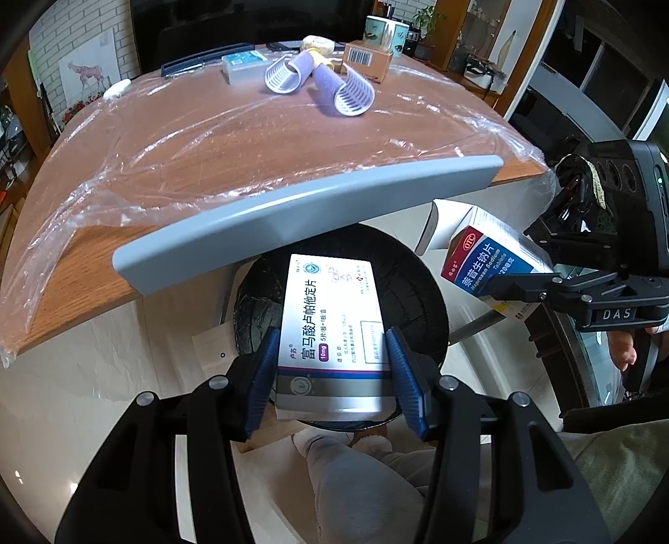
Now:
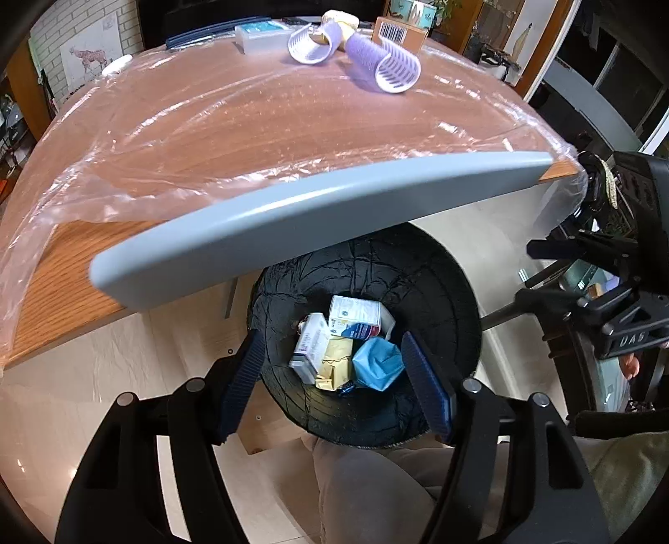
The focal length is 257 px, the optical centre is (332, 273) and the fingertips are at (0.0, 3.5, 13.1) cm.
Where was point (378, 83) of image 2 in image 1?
[338, 108]
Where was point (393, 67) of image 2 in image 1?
[355, 92]
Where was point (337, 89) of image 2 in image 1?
[303, 117]
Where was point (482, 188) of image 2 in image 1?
[424, 191]
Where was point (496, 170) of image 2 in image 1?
[437, 174]
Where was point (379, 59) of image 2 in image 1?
[337, 88]
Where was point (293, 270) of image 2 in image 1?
[275, 277]
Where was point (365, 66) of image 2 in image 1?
[327, 94]
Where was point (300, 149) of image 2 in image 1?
[267, 171]
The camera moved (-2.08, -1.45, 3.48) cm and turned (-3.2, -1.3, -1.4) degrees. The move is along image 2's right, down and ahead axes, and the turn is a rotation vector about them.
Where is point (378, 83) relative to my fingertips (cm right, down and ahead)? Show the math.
Same point in image 1: (338, 108)
Lens distortion: too large to triangulate
Depth ≈ 14.8 cm
Right of the camera ≈ 3.4 cm
Down from the camera ≈ -13.9 cm
Offset = (right, down, depth) - fingertips = (3.4, -13.9, 14.8) - (0.0, 3.5, 13.1) = (3.4, -17.4, 1.7) cm
Between the fingers? no
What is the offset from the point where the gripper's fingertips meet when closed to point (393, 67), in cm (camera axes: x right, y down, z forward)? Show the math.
Same point in image 1: (355, 92)
Lens distortion: too large to triangulate
Depth ≈ 14.4 cm
Right of the camera ≈ 4.7 cm
Down from the camera ≈ -15.6 cm
Offset = (right, down, depth) - fingertips = (4.7, -15.6, 14.4) - (0.0, 3.5, 13.1) = (4.7, -19.1, 1.3) cm
Between the fingers? no
